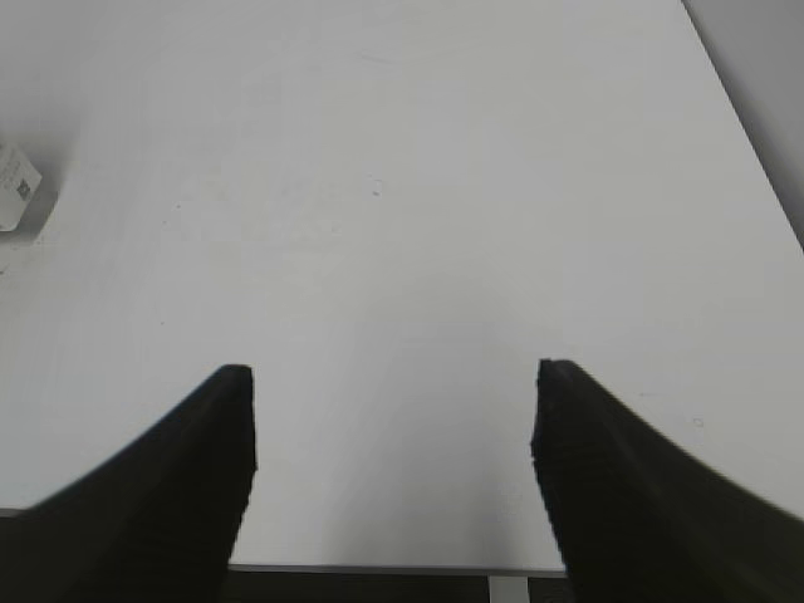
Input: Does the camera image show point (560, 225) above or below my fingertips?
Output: Above.
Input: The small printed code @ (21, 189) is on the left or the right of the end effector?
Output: left
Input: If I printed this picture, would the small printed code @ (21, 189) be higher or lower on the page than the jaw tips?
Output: Higher.
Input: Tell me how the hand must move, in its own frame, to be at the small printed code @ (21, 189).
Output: 25.1 centimeters left / 4.7 centimeters down / 31.8 centimeters forward.
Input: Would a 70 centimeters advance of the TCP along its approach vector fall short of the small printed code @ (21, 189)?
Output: No.
